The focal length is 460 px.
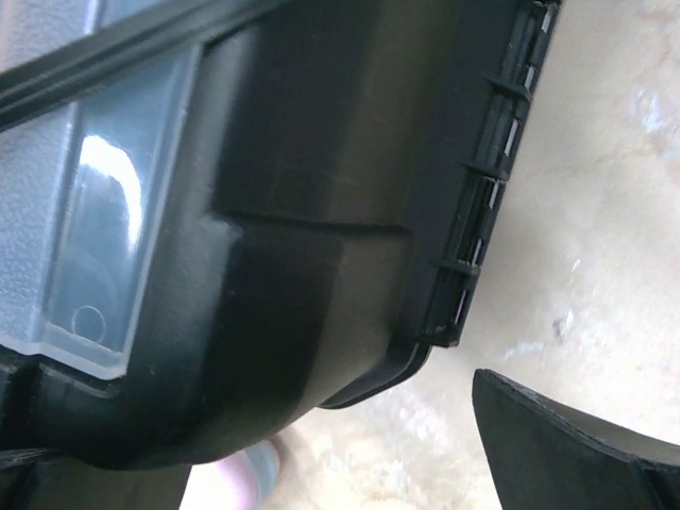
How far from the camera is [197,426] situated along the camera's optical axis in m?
0.07

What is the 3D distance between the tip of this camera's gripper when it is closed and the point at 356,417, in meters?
0.14

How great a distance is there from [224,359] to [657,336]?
232mm

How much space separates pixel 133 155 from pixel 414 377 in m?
0.22

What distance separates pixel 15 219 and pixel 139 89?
33 millimetres

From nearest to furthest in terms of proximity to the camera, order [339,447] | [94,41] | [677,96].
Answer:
[94,41], [677,96], [339,447]

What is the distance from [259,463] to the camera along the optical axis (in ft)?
0.88

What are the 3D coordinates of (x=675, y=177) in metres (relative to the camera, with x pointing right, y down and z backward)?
(0.162, -0.037, -0.219)

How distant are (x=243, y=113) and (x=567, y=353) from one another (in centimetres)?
22.5

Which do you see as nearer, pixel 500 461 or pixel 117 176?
pixel 117 176

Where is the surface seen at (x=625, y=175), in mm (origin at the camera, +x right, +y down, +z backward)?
(142, -39, -226)

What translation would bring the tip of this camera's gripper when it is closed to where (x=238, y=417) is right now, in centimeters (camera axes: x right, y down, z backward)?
(-1.6, -1.1, 7.0)

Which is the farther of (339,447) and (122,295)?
(339,447)

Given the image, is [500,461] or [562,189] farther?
[562,189]

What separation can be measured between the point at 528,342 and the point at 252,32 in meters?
0.22

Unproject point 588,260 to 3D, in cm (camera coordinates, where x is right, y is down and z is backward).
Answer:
(12.6, 0.3, -23.2)

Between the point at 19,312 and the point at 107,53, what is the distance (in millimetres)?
46

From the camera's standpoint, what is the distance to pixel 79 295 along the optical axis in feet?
0.24

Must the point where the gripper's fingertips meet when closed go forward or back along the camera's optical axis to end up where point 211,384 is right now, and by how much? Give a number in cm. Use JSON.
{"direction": "back", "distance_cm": 7.6}

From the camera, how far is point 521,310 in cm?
24.3

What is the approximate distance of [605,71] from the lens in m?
0.23

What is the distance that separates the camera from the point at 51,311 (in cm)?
7.7

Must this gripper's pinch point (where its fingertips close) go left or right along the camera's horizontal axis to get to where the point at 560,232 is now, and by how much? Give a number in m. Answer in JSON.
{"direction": "right", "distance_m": 0.114}

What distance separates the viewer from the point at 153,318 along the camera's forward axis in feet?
0.23

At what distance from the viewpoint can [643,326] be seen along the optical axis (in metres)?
0.22

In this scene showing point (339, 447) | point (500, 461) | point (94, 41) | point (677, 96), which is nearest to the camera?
point (94, 41)

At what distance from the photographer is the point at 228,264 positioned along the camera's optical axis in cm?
6.8
